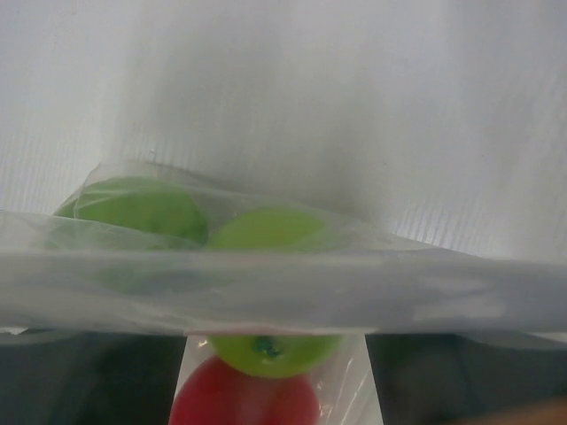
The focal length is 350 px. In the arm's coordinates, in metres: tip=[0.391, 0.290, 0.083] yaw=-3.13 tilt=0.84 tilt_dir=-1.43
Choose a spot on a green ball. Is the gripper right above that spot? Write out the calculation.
Green ball: at (284, 356)
Going straight down, the gripper lands at: (290, 244)
Offset right in the picture: about 0.006 m
Offset up in the picture: about -0.039 m
Picture right, in the arm's axes = (cos(yaw), sin(yaw)) = (cos(-3.13), sin(-3.13)) = (-1.000, -0.012)
Picture up, in the arm's axes = (-sin(yaw), cos(yaw)) = (0.012, -1.000)
Move = offset right * picture right + offset up * picture up = 0.006 * (-1.000, -0.012) + (-0.039) * (0.012, -1.000) = (-0.006, 0.039) m
New position = tip + move = (0.391, 0.290) + (-0.006, 0.039) = (0.385, 0.329) m
Length of the move = sqrt((-0.006)^2 + 0.039^2) = 0.039 m
Lined up (within 0.02 m)? 0.039 >= 0.02, so no
